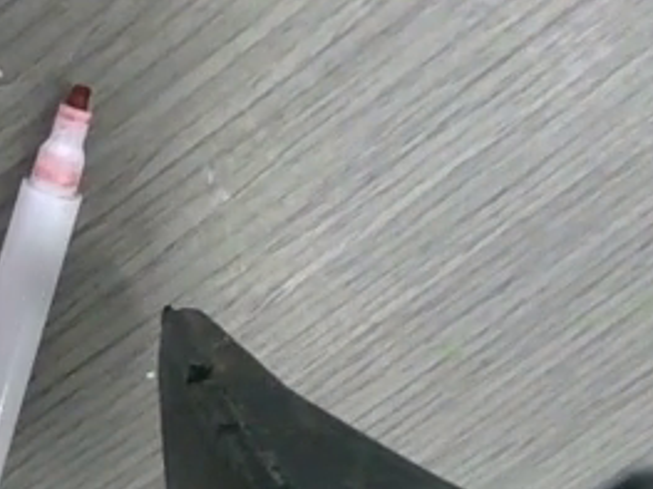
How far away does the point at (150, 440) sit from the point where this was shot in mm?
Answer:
170
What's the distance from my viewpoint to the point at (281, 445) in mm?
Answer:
94
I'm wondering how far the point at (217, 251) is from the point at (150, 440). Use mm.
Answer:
33
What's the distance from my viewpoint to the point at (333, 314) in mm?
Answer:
172
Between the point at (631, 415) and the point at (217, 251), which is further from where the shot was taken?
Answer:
point at (631, 415)
